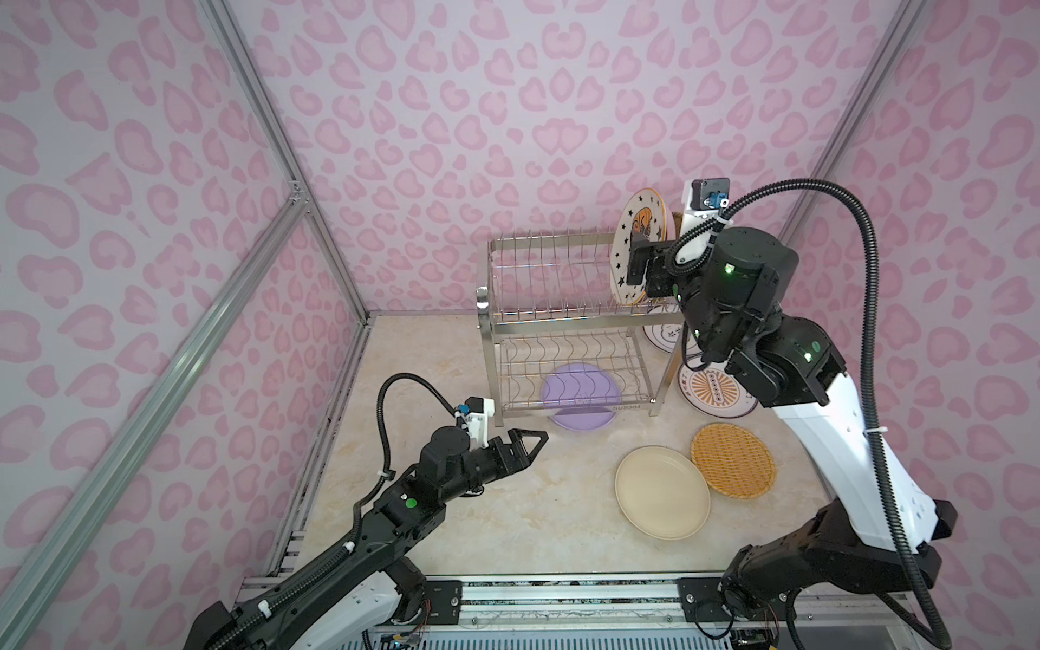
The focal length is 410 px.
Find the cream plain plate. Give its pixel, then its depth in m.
(660, 492), 0.868 m
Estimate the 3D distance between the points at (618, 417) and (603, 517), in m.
0.24
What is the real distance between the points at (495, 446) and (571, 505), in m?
0.31
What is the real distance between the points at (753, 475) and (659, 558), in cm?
28.2
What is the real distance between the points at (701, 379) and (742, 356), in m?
0.73
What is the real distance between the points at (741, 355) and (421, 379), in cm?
50.6
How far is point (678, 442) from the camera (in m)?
0.96
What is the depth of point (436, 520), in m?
0.58
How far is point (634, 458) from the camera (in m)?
0.91
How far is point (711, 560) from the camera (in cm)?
79.6
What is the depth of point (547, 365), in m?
1.05
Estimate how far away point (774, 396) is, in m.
0.38
